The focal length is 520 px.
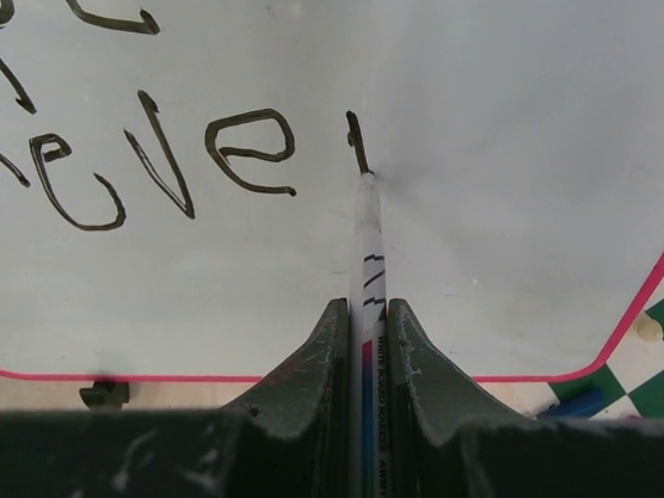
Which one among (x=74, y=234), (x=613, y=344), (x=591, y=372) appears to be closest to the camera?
(x=74, y=234)

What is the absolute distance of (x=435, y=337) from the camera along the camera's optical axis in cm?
25.7

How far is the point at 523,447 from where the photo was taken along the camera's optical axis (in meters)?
0.03

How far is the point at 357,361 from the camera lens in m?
0.10

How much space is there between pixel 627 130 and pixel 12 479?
0.17 metres

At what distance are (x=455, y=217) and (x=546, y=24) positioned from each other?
0.253 ft

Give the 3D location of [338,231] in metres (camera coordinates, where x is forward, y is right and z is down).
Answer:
(0.200, 0.003, -0.007)

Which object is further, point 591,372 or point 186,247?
point 591,372

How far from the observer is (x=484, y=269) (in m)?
0.21

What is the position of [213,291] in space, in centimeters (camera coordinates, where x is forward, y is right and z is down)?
(23.9, -5.2, 1.9)

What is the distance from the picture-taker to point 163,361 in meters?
0.29

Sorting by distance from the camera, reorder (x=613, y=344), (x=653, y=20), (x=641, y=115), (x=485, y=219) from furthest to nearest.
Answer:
(x=613, y=344) → (x=485, y=219) → (x=641, y=115) → (x=653, y=20)

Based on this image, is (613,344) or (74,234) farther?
(613,344)

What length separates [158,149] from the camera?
0.574ft

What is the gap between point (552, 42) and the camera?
0.434 ft

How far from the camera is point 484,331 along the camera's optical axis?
24.8cm

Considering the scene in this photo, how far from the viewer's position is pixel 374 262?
0.468 ft

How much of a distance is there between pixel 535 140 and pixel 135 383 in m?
0.28

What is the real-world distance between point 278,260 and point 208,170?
2.08 inches

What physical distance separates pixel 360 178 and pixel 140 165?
74mm

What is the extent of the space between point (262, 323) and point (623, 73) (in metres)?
0.19

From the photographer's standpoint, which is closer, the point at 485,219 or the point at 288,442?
the point at 288,442

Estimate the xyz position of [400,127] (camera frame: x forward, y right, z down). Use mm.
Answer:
(159, 22, -38)
